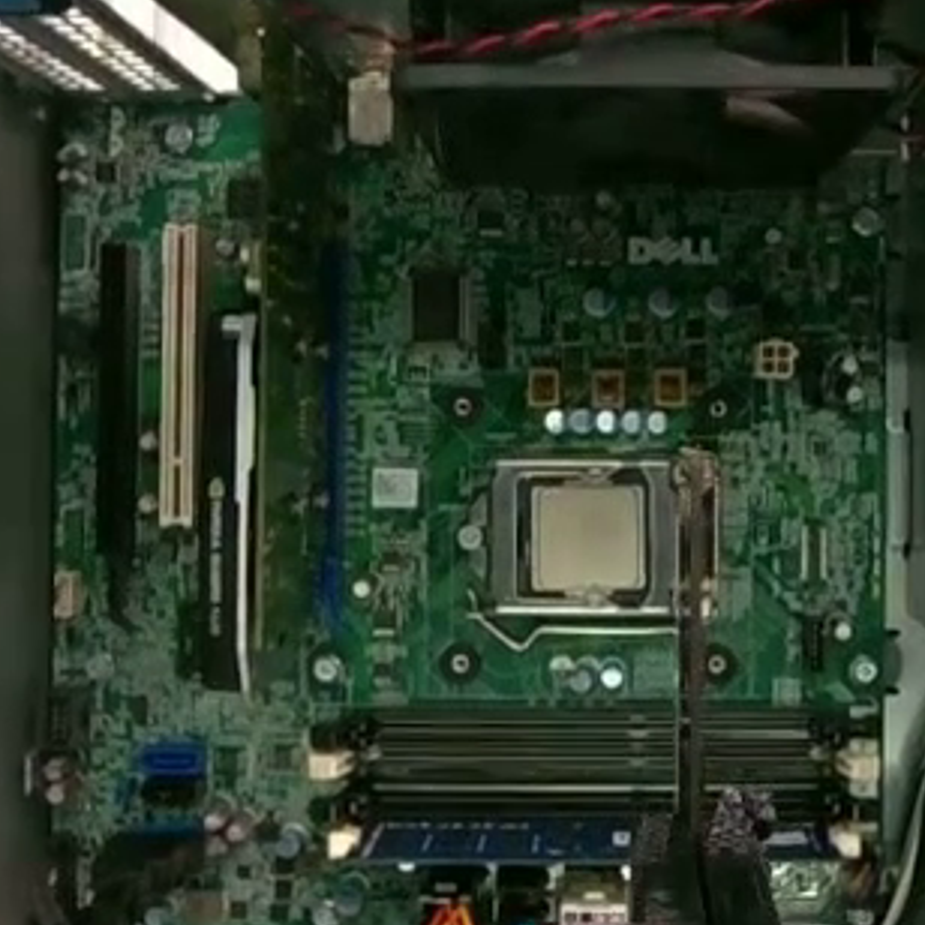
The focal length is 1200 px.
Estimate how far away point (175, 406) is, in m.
0.336
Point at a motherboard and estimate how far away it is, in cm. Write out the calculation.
Position in the image: (415, 439)
Opposite edges: (57, 490), (882, 514)
Size in pixels = sqrt((882 - 57)^2 + (514 - 490)^2) = 825 px
Real size: about 24.2 cm
Distance = focal length * real size / size in pixels = 1200 * 24.2 / 825 = 35.2 cm
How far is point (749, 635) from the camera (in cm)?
35.0
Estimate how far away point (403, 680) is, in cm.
34.8
